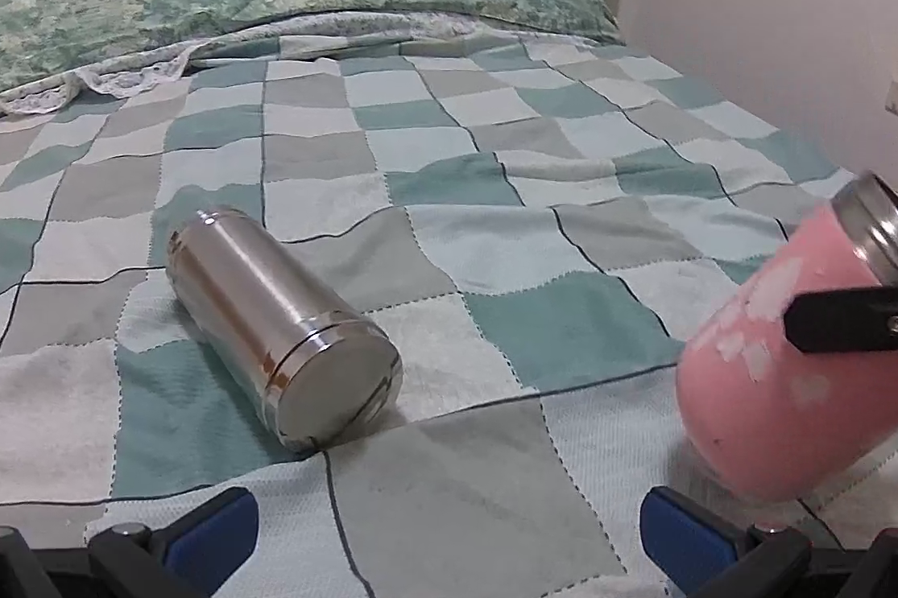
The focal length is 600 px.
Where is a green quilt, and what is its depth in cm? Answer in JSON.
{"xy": [213, 1], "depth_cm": 75.9}
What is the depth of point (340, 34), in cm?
79.6
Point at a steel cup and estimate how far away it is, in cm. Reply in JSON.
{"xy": [285, 331], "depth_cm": 23.8}
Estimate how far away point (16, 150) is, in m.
0.530
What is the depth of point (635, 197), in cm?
46.6
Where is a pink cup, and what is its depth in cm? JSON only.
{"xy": [809, 363], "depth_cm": 15.8}
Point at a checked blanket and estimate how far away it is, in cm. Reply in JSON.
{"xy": [454, 194], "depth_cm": 44.7}
